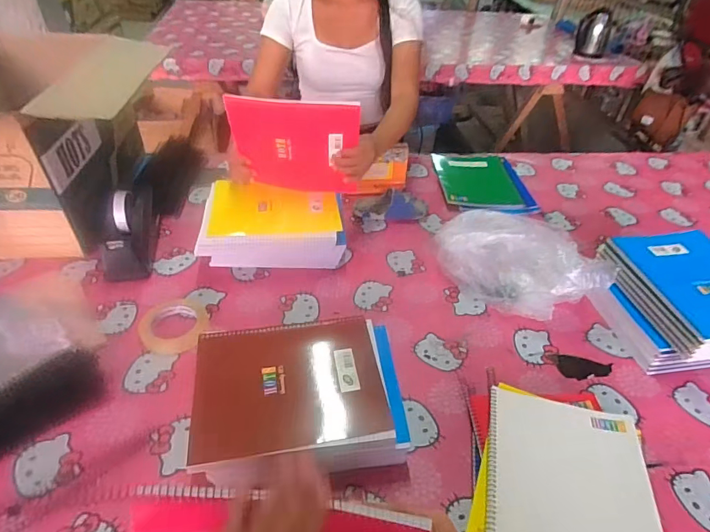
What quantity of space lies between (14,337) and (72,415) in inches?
15.18

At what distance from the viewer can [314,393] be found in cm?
61.1

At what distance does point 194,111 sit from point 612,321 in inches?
82.75

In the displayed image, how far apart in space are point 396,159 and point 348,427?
0.74m

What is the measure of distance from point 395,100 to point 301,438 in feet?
2.64

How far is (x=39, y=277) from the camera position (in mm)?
933

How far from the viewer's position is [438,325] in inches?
32.02

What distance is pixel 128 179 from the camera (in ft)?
3.66

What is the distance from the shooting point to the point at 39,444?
2.048 ft

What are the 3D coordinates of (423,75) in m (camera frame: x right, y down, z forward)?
(0.351, -0.960, 2.210)

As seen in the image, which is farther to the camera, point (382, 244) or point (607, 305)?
point (382, 244)

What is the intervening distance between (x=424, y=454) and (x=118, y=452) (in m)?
0.42

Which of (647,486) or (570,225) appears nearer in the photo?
(647,486)

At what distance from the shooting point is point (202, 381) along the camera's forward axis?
60.2 cm

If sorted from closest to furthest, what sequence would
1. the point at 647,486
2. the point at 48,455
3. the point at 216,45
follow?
the point at 647,486 < the point at 48,455 < the point at 216,45

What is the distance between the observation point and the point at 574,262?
2.462 feet

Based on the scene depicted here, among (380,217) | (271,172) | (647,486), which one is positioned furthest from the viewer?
(380,217)

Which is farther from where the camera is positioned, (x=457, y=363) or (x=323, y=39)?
(x=323, y=39)

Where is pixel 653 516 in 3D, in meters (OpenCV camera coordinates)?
(0.359, 0.302, 0.515)

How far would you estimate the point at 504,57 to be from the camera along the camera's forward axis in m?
2.28

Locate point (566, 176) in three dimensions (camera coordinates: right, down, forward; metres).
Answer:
(0.645, -0.273, 1.311)

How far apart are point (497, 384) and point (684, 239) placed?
0.50 meters

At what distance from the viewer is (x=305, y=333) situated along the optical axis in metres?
0.67
